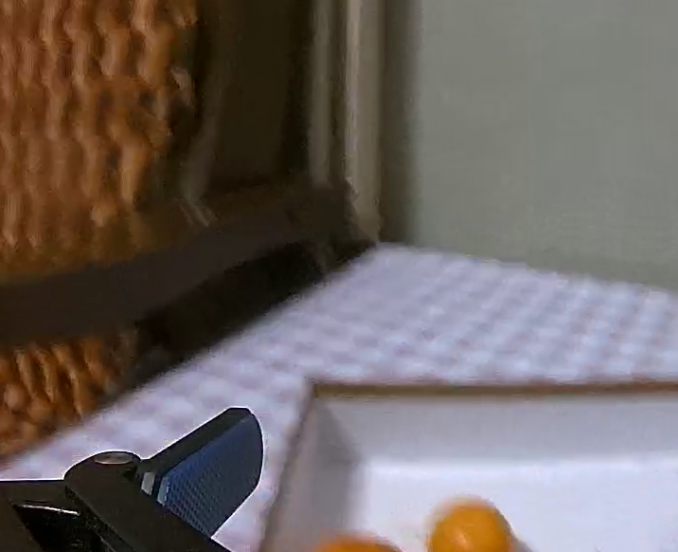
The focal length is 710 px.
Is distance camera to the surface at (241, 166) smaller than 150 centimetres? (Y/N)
Y
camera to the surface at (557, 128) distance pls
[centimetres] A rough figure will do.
61 centimetres
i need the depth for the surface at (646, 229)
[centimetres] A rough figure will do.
58 centimetres
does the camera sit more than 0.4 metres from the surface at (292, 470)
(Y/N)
N
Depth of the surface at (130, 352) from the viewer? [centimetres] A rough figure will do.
59 centimetres
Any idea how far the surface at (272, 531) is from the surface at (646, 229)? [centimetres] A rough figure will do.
47 centimetres
